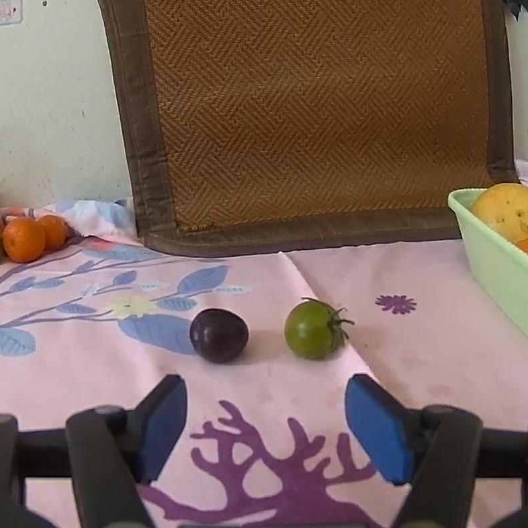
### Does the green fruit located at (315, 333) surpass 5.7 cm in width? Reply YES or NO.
NO

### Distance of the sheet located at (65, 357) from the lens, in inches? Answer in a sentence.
The estimated depth of the sheet located at (65, 357) from the camera is 9.5 in.

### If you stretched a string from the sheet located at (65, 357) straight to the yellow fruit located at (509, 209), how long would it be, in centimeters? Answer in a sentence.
Going straight from the sheet located at (65, 357) to the yellow fruit located at (509, 209) covers 28.1 cm.

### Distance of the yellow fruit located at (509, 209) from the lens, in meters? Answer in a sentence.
The distance from the camera to the yellow fruit located at (509, 209) is 0.299 m.

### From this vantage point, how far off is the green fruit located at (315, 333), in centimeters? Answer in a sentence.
The green fruit located at (315, 333) is at a depth of 23.2 cm.

